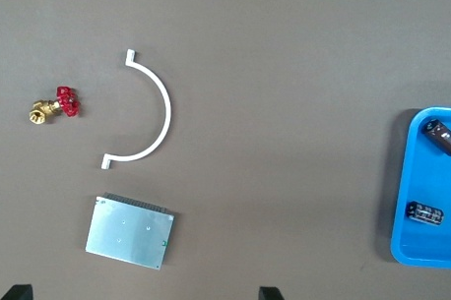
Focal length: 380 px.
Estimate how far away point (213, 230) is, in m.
0.663
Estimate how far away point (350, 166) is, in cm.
63.9
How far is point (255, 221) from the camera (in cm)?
65.8
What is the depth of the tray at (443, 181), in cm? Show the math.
True size ≈ 26.0 cm
Edge pixels: (436, 107), (436, 267)
Apparent size = 267 - 107 = 160 px
Depth = focal length · true size / apparent size = 380 · 26.0 / 160 = 61.8 cm
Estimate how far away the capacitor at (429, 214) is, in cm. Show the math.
True size ≈ 5.8 cm
Edge pixels: (407, 208), (443, 219)
Apparent size = √((443 - 407)² + (219 - 208)²) = 38 px
Depth = focal length · true size / apparent size = 380 · 5.8 / 38 = 58.0 cm
